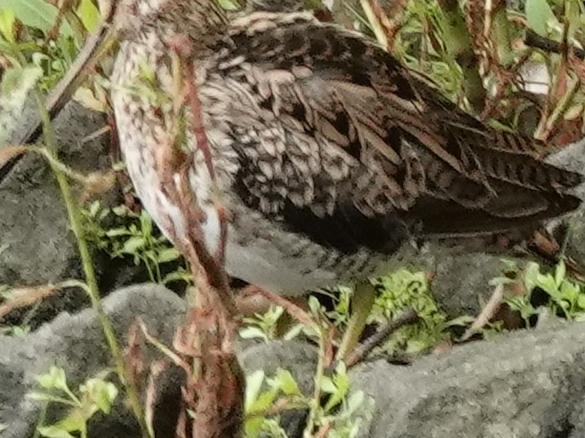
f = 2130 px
Looking at this photo, what's the depth of the snipe? (Unit: cm) Format: JSON
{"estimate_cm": 70.5}
Not the length, the width: how wide is the snipe? (Unit: cm) Format: JSON
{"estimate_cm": 9.0}
